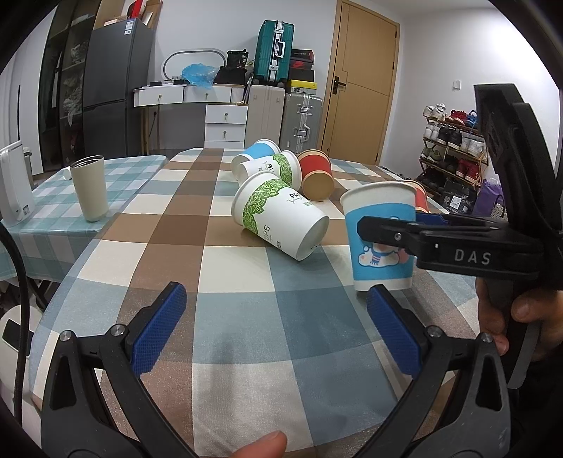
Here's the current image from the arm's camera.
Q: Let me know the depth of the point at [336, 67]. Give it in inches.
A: Roughly 87 in from the viewpoint.
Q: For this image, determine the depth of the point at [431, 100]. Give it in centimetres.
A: Depth: 203 cm.
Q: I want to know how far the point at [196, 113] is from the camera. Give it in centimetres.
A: About 201 cm.
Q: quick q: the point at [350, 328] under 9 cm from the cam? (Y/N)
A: N.
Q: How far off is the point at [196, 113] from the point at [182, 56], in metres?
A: It's about 0.74 m.
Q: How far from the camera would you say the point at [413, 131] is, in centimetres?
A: It's about 248 cm away.
